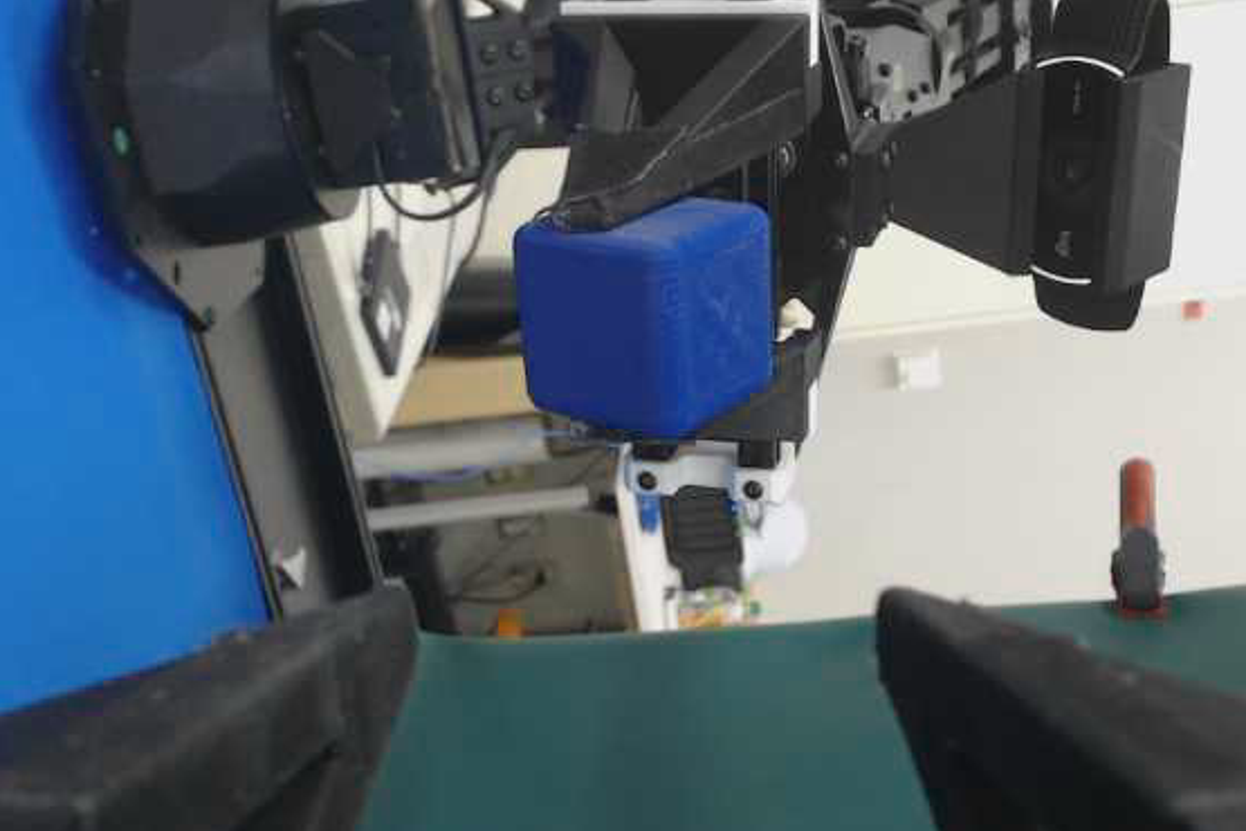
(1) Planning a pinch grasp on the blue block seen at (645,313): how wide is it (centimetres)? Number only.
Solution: 5.3
